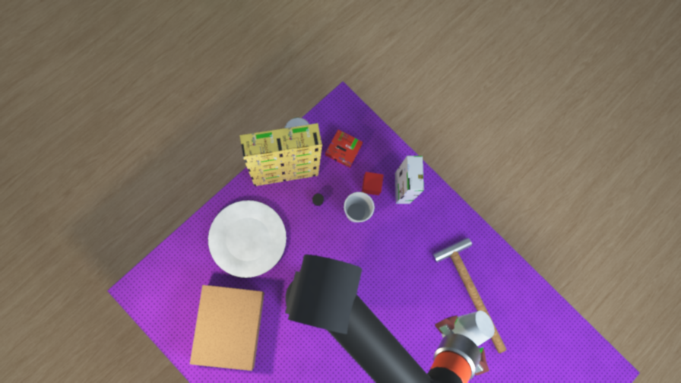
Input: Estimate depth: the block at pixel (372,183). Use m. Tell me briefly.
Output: Along the camera's viewing axis, the block at pixel (372,183) is 1.45m out.
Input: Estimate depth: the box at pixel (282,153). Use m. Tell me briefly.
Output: Along the camera's viewing axis, the box at pixel (282,153) is 1.22m out.
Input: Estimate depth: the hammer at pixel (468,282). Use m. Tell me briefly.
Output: Along the camera's viewing axis, the hammer at pixel (468,282) is 1.44m out.
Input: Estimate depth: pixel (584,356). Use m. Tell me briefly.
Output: Along the camera's viewing axis, pixel (584,356) is 1.44m out.
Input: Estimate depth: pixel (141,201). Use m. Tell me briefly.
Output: Along the camera's viewing axis, pixel (141,201) is 2.16m out.
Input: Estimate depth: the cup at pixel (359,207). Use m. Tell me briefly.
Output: Along the camera's viewing axis, the cup at pixel (359,207) is 1.48m out.
